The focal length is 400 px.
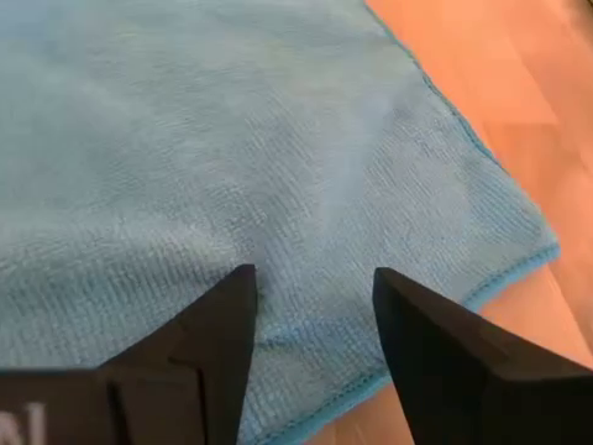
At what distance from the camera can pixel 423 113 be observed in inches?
6.20

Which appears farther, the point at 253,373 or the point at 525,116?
the point at 525,116

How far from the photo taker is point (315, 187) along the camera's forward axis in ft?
0.419

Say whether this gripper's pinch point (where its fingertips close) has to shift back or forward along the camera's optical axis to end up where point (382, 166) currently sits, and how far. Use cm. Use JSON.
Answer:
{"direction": "forward", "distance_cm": 3.1}

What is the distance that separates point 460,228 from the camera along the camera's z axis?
5.36 inches

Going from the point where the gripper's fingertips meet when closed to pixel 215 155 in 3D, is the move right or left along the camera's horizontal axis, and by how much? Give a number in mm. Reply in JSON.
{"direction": "left", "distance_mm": 32}

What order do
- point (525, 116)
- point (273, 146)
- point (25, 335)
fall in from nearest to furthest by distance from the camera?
1. point (25, 335)
2. point (273, 146)
3. point (525, 116)

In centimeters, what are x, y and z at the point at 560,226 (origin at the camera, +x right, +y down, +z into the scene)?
(10.1, 0.2, 15.6)

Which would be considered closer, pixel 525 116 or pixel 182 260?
pixel 182 260

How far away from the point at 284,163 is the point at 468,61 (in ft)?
0.391

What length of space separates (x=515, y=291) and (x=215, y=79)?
4.89 inches

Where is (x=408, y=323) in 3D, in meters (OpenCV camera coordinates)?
(0.023, 0.021, 0.085)

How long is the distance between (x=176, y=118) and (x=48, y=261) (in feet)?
0.189

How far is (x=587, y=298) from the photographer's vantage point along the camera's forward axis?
0.468ft

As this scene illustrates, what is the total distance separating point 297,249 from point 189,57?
8.0 centimetres

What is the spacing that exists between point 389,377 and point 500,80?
15.3 cm

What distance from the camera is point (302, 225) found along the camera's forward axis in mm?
120

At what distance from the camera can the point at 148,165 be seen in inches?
4.59

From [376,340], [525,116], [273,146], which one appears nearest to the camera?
[376,340]

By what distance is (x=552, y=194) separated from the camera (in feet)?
0.536

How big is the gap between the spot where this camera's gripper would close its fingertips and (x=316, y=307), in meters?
0.005

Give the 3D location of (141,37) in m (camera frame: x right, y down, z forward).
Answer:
(-0.054, -0.065, 0.138)

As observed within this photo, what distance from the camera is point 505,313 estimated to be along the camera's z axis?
0.130 m

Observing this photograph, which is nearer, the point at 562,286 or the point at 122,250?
the point at 122,250

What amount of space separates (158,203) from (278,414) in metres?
0.064

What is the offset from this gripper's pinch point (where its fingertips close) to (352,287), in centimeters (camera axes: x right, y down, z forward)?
(0.9, 0.0, 0.7)

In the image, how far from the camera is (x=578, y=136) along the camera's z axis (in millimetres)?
187
